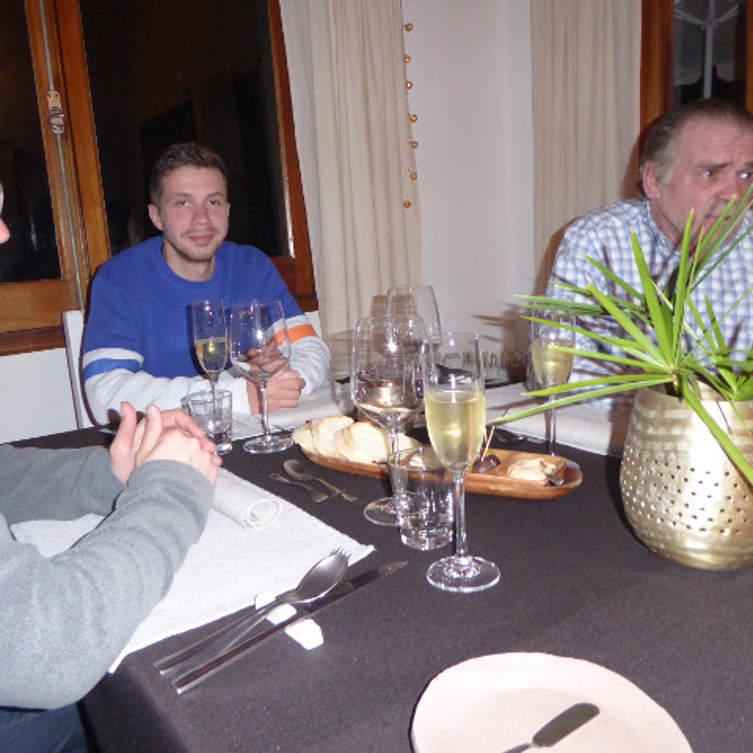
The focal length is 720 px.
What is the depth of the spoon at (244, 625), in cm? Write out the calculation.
Edge pixels: (163, 676), (348, 559)
Real size across the view ≈ 17.6 cm
Apparent size = √((348 - 163)² + (676 - 559)²) = 219 px
Distance = focal length · real size / apparent size = 720 · 17.6 / 219 = 57.9 cm
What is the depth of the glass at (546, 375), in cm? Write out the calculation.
Edge pixels: (551, 312), (551, 454)
Real size across the view ≈ 17.5 cm
Apparent size = 454 - 312 = 142 px
Distance = focal length · real size / apparent size = 720 · 17.5 / 142 = 88.7 cm
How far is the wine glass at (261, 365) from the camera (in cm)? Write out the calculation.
Edge pixels: (258, 303), (264, 454)
Real size across the view ≈ 22.5 cm
Apparent size = √((264 - 258)² + (454 - 303)²) = 151 px
Distance = focal length · real size / apparent size = 720 · 22.5 / 151 = 107.3 cm
